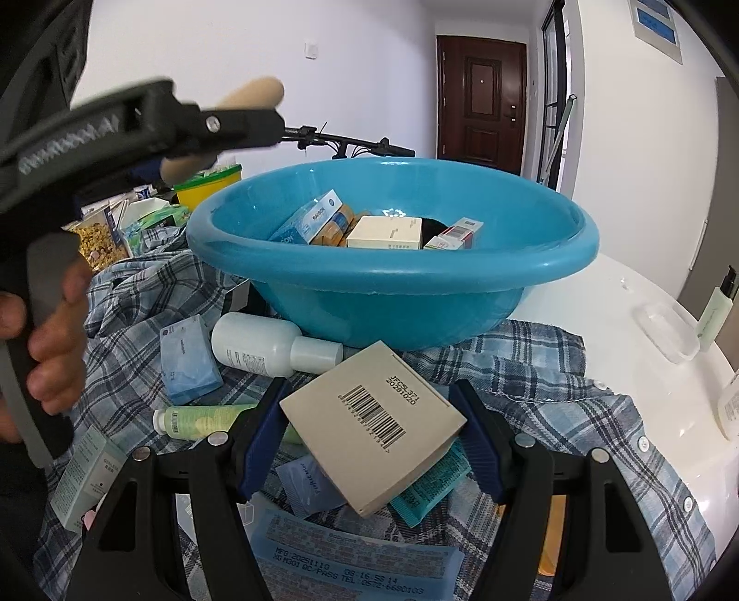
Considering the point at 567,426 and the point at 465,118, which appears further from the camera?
the point at 465,118

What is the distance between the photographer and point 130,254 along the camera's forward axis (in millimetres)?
360

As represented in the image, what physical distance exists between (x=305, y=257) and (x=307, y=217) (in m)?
0.180

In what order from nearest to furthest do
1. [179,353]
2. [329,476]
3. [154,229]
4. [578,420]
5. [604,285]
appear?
[329,476] → [578,420] → [179,353] → [604,285] → [154,229]

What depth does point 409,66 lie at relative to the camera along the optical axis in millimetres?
1953

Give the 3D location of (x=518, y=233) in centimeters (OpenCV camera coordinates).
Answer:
(15.3, -7.7, 25.2)

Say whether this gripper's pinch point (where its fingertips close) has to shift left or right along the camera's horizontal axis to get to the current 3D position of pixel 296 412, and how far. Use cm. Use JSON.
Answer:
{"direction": "left", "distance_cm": 2.6}

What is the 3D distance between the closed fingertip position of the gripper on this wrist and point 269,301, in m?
0.093

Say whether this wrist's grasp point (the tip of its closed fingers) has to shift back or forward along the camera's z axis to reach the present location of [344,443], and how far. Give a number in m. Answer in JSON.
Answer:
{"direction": "back", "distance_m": 0.044}

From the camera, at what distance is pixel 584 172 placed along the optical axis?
94.5cm

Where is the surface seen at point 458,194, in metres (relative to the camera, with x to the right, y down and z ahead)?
(0.115, -0.144, 0.326)

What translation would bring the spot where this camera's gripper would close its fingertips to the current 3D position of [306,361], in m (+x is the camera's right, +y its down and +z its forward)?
(-0.039, -0.004, 0.041)

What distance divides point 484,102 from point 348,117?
2.694 m

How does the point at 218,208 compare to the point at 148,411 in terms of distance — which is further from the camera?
the point at 218,208

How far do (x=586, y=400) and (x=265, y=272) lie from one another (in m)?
0.208

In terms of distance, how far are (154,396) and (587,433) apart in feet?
1.023

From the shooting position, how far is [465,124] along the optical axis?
3.112 metres

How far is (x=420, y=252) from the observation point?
0.104m

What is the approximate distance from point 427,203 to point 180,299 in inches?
12.53

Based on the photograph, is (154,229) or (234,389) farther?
(154,229)

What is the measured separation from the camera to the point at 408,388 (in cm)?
10.1

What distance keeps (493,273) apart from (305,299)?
0.095 meters

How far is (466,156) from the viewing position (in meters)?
3.405

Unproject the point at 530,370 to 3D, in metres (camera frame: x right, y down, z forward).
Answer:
(0.117, 0.044, 0.176)

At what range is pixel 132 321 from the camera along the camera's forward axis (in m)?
0.218

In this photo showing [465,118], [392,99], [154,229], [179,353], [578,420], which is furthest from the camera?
[465,118]

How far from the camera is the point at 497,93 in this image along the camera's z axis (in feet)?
8.644
